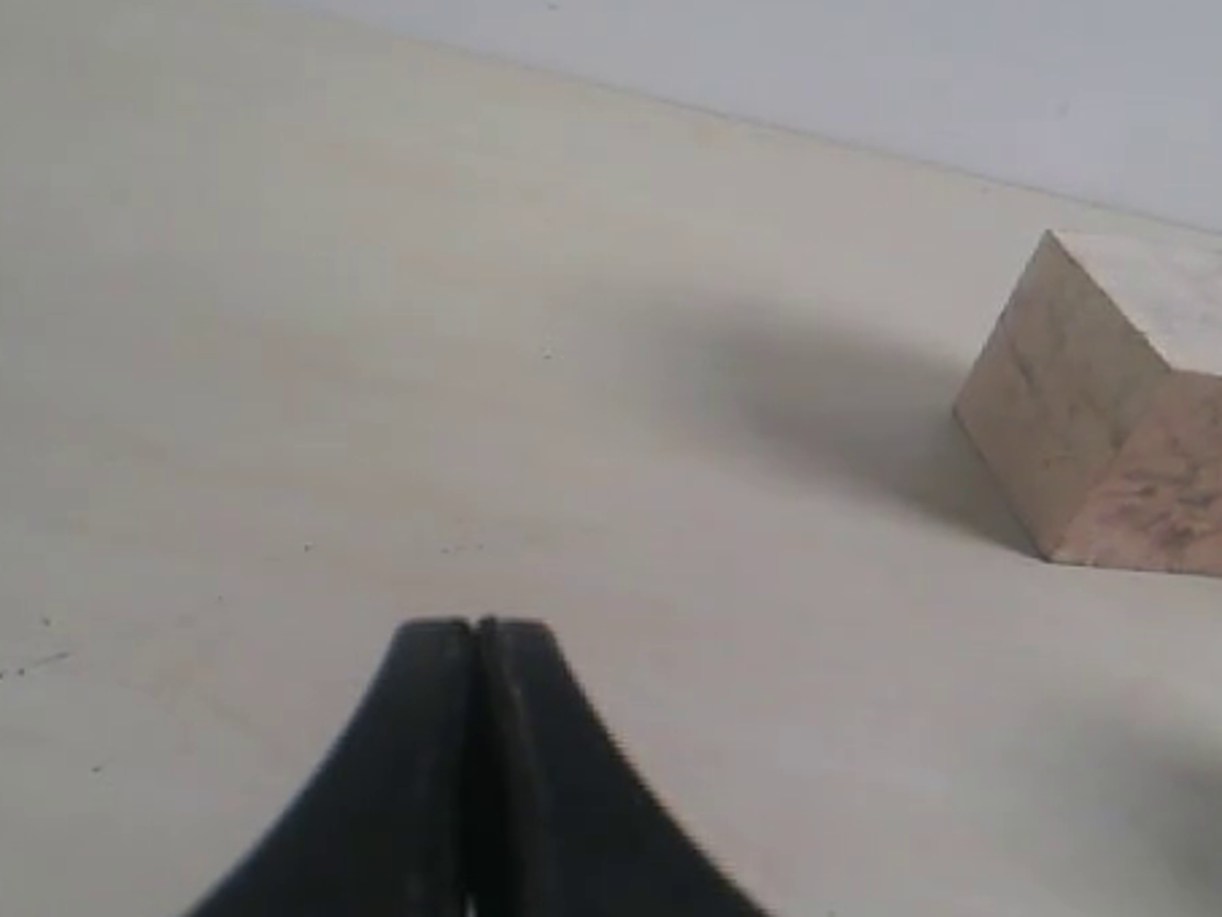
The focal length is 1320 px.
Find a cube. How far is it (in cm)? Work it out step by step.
Location: (1153, 411)
Opposite edges: (1136, 568), (1165, 243)
Apparent size = sqrt((1165 - 1136)**2 + (568 - 243)**2) = 326 px
Actual size ~ 10.3 cm
Distance = focal length * actual size / apparent size = 1320 * 10.3 / 326 = 41.7 cm
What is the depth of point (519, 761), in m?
0.090
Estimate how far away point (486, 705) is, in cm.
9.8
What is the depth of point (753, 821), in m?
0.317
